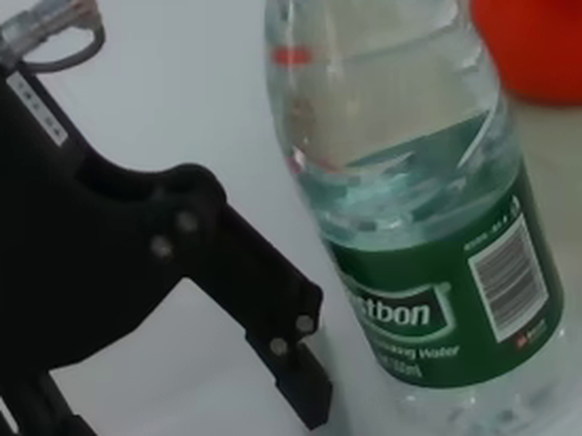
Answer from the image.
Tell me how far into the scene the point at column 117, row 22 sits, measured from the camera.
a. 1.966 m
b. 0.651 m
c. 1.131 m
b
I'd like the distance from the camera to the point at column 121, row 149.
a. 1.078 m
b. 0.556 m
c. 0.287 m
b
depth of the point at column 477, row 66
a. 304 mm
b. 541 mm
a
